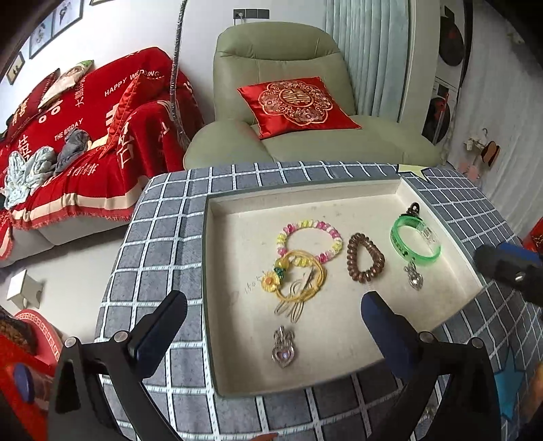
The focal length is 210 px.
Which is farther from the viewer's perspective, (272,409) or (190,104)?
(190,104)

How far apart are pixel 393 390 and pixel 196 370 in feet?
0.556

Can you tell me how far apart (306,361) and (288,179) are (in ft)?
0.856

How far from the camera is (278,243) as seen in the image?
8.77 inches

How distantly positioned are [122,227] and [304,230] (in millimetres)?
1186

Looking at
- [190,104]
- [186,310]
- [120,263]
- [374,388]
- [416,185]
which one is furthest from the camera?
[190,104]

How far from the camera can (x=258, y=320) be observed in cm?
16.9

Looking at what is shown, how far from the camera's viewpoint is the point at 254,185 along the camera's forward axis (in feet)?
1.040

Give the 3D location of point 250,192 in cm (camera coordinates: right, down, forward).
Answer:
(-2.8, -4.8, 24.7)

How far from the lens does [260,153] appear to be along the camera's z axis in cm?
55.4

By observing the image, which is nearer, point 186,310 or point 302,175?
point 186,310

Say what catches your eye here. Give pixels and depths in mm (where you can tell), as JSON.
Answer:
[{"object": "red-covered sofa", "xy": [107, 192], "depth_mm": 636}, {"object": "silver heart pendant", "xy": [283, 348], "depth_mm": 152}, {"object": "cream tray", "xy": [339, 195], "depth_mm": 278}, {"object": "brown coil hair tie", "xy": [365, 258]}, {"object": "red cushion", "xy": [295, 105], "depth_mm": 714}, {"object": "pink-yellow bead bracelet", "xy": [309, 239]}]

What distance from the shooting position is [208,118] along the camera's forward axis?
1.313 meters

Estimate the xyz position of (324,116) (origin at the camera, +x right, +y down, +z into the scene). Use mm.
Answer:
(202, -458, 723)

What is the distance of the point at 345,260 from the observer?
21.1 centimetres

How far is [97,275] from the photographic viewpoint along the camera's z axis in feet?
2.566

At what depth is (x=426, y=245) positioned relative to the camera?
22.5cm

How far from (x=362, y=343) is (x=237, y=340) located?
10.8 cm
